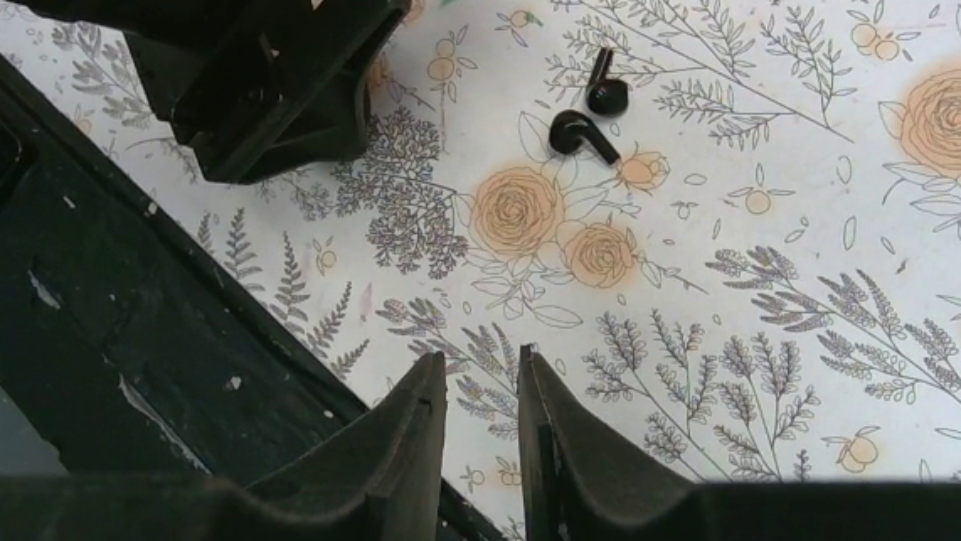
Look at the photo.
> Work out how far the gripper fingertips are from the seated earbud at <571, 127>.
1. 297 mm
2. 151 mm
2
